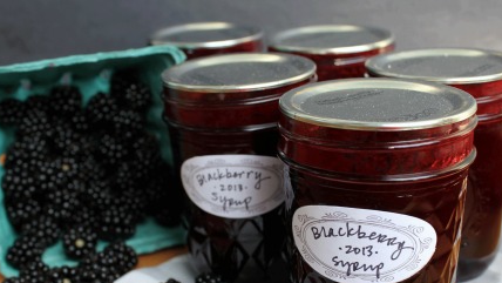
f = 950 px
Could you estimate how far the jar lid at (x=378, y=103) is from the camera?
a. 57.7 centimeters
b. 33.4 centimeters
b
Could you estimate how far the glass jar of syrup at (x=374, y=217) is from the camera?
a. 31.9 centimeters
b. 7.9 centimeters
c. 15.9 centimeters
d. 3.9 centimeters
a
Could you estimate how far the teal cardboard berry basket is from the camera?
a. 44.5 centimeters
b. 20.4 centimeters
a
Could you estimate how far point (x=182, y=93) is from the camera?
a. 69.5 centimeters
b. 37.7 centimeters
c. 128.3 centimeters
b
Could you estimate how far point (x=375, y=193) is from the camera?
a. 67.8 centimeters
b. 31.6 centimeters
b
Could you estimate how far point (x=33, y=25) is from the camera?
a. 50.8 centimeters
b. 34.4 centimeters
a
What's the straight distance from the glass jar of syrup at (x=374, y=217) over to the teal cardboard berry basket at (x=42, y=81)?
a. 31.9 centimeters
b. 51.9 centimeters
c. 19.6 centimeters
d. 12.0 centimeters
c
